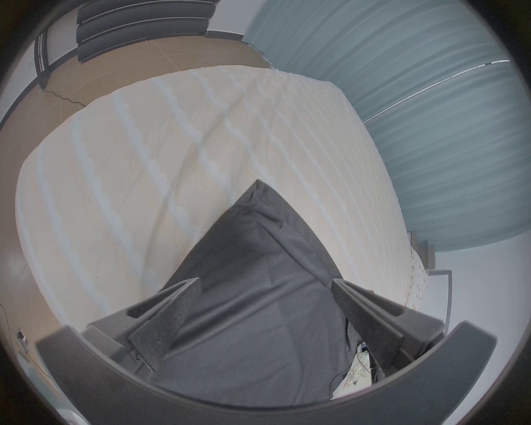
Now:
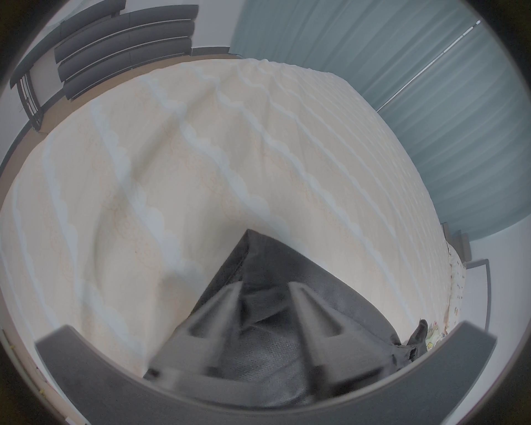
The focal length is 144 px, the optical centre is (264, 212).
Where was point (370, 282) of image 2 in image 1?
[321, 230]
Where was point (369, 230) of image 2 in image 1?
[325, 200]
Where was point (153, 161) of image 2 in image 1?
[212, 136]
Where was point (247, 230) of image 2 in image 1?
[257, 179]
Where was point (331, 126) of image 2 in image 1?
[313, 132]
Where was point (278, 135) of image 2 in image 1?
[277, 135]
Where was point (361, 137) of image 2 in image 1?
[336, 142]
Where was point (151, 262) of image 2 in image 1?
[211, 184]
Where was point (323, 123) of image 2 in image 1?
[308, 129]
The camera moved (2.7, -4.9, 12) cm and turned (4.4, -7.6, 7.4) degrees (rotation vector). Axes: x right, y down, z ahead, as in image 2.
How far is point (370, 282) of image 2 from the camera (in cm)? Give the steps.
In image 1: (321, 230)
Lens distortion: too large to triangulate
Depth by eye: about 14.9 cm
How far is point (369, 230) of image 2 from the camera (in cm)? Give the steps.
In image 1: (325, 200)
Lens distortion: too large to triangulate
Depth by eye: about 17.8 cm
